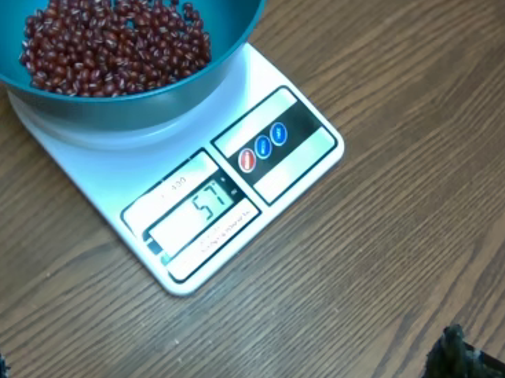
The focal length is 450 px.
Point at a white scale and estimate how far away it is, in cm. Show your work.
Pixel: (187, 180)
Opposite edges: (92, 202), (261, 57)
Apparent size = √((261 - 92)² + (202 - 57)²) = 223 px
Real size ≈ 14.9 cm
Depth = focal length · real size / apparent size = 450 · 14.9 / 223 = 30.1 cm
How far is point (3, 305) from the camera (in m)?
0.261
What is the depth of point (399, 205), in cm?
30.0
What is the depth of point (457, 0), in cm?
36.7
